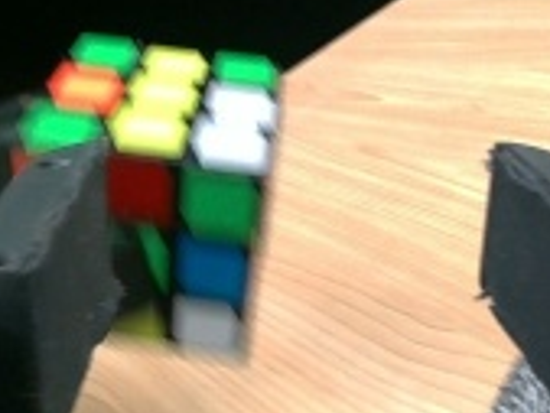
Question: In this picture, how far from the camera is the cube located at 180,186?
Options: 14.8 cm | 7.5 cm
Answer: 14.8 cm

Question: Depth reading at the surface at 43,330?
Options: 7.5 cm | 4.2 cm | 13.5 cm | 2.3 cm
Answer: 7.5 cm

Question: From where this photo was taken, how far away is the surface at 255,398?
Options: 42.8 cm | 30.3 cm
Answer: 30.3 cm

